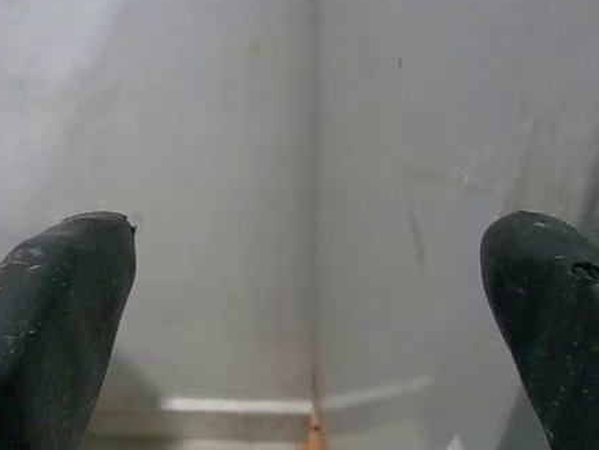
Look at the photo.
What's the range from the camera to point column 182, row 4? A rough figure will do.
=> about 52 centimeters
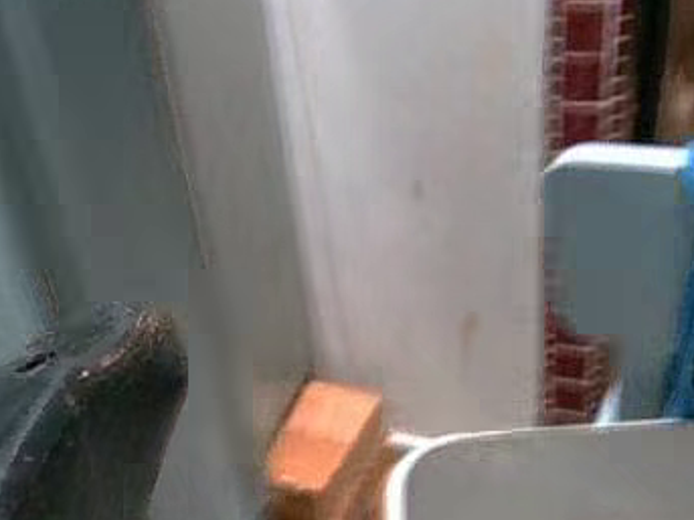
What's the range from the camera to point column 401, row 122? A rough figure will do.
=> about 91 centimeters
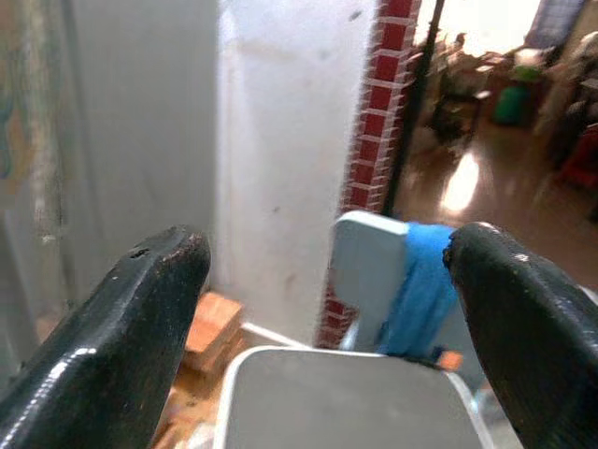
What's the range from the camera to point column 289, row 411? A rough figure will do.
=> about 53 centimeters
